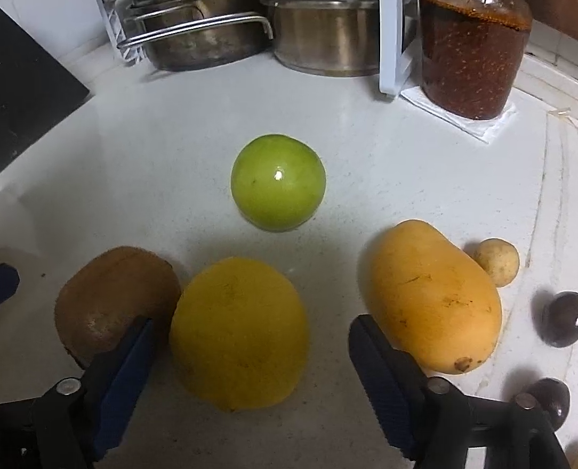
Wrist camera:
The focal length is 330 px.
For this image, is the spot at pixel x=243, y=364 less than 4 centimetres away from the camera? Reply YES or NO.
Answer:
NO
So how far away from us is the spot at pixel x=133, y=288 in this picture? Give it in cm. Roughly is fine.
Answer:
12
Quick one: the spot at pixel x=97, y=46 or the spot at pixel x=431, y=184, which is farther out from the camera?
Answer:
spot at pixel x=97, y=46
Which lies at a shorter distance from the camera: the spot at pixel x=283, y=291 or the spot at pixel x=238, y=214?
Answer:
spot at pixel x=283, y=291
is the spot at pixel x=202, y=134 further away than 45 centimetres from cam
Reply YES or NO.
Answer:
NO
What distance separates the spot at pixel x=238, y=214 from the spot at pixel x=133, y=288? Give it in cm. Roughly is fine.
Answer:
9
